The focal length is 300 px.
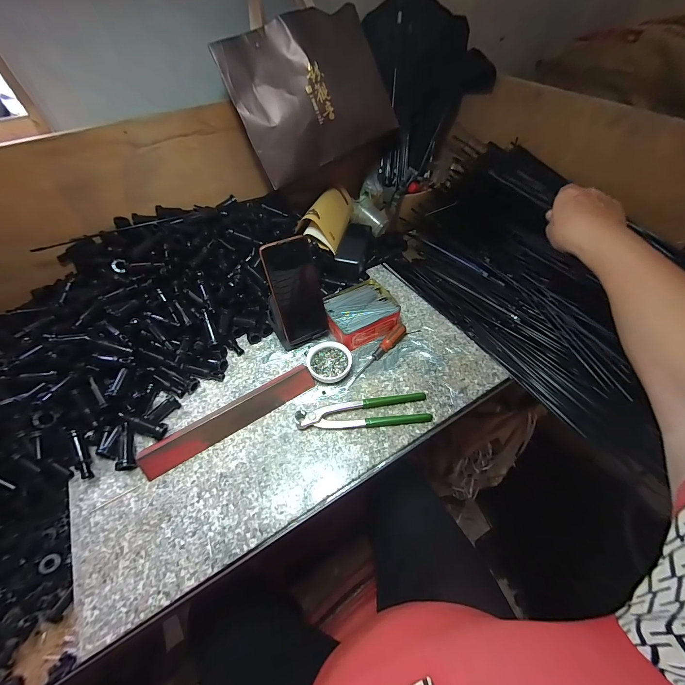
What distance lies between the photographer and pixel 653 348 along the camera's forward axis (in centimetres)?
28.7

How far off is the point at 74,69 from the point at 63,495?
67.2 cm

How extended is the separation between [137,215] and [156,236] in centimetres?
9.1

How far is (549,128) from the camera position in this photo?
588mm

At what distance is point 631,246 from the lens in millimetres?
314

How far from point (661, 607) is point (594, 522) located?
0.687 meters

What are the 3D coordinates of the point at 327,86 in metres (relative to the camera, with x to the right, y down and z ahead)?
(-0.027, -0.450, 0.534)

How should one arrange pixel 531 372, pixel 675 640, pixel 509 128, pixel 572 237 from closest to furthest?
pixel 675 640, pixel 572 237, pixel 531 372, pixel 509 128

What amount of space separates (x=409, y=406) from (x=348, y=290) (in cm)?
24.5

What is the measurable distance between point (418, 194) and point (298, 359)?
0.497 m

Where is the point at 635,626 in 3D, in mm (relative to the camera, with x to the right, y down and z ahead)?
(188, 182, 195)

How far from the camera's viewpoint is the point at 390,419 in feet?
1.486

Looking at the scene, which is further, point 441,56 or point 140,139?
point 441,56

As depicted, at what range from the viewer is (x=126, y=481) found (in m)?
0.418

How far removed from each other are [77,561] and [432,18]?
3.608 ft

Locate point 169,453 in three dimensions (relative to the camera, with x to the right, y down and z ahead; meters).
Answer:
(-0.244, 0.157, 0.428)

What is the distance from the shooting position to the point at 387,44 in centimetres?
64.5

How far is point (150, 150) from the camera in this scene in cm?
53.6

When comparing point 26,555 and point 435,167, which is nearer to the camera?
point 26,555

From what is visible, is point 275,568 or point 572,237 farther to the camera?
point 275,568

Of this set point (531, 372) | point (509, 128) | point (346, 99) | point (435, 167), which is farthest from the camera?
point (435, 167)

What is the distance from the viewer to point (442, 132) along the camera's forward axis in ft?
2.501

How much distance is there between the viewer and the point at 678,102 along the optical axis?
0.697 metres
